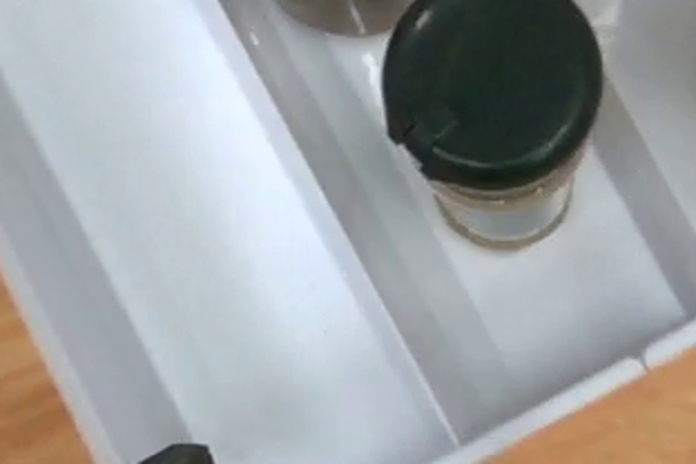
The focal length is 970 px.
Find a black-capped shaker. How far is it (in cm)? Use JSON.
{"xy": [494, 81], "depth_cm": 17.4}
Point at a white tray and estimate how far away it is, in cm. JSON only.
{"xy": [175, 326], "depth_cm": 28.3}
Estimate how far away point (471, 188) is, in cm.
17.9
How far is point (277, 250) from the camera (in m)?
0.282
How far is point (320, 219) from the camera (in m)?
0.281
